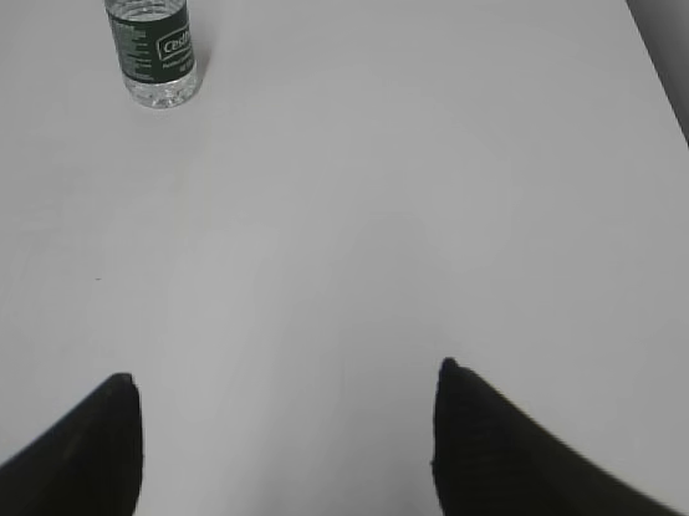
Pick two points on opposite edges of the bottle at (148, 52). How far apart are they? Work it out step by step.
True span ~ 5.8 cm
Endpoints: (118, 57), (191, 45)
Apparent span = sqrt((191 - 118)**2 + (57 - 45)**2) = 74 px
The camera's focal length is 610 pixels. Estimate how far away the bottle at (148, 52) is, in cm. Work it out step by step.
Distance from the camera = focal length * true span / apparent span = 610 * 5.8 / 74 = 47.8 cm
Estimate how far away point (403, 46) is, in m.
0.57
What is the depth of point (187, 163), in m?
0.47
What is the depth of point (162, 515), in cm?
32.2
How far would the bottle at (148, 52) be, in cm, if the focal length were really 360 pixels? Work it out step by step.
Distance from the camera = focal length * true span / apparent span = 360 * 5.8 / 74 = 28.2 cm
